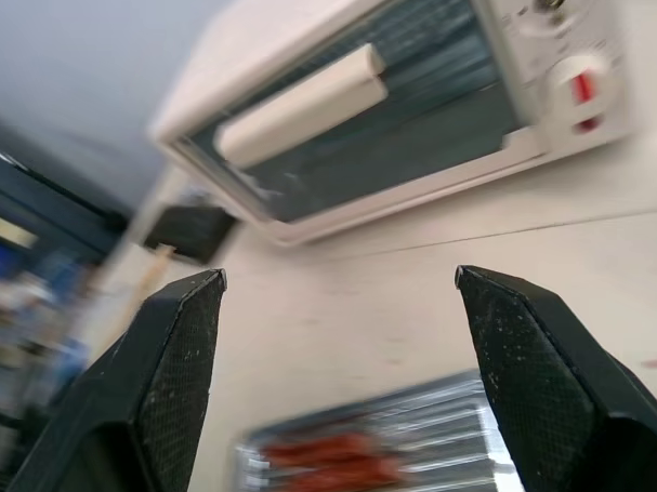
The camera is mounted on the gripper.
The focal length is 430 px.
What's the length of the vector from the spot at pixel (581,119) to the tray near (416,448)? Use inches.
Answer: Roughly 9.4 inches in a straight line.
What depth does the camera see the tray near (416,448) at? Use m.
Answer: 0.276 meters from the camera.
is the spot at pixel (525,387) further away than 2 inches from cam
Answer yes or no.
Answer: Yes.
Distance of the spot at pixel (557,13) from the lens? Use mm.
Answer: Maybe 232 millimeters.
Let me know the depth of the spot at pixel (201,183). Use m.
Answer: Somewhere near 0.387 meters.
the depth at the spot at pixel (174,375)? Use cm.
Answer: Maybe 6.7 centimeters.
